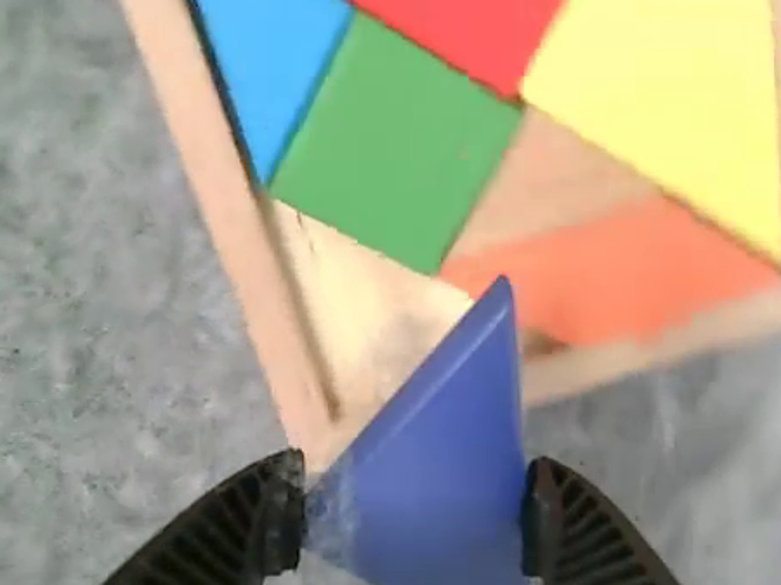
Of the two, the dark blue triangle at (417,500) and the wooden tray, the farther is the wooden tray.
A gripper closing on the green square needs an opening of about 0.036 metres.
